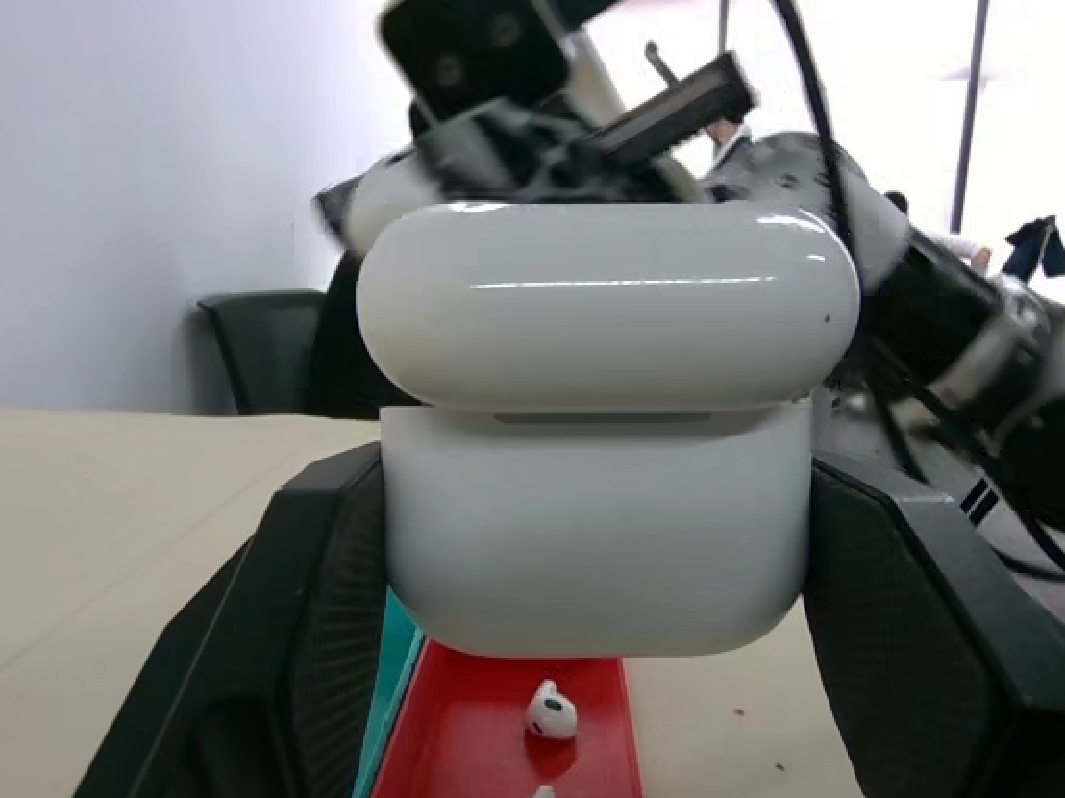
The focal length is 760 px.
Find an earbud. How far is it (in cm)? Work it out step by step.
Location: (550, 718)
Edges: (550, 681), (550, 739)
Apparent size = 739 - 681 = 58 px
True size ≈ 2.1 cm
Depth = focal length × true size / apparent size = 760 × 2.1 / 58 = 27.5 cm
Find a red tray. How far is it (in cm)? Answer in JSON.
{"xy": [460, 773], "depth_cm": 26.9}
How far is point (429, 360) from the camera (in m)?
0.079
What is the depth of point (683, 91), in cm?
16.5
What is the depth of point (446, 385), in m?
0.080
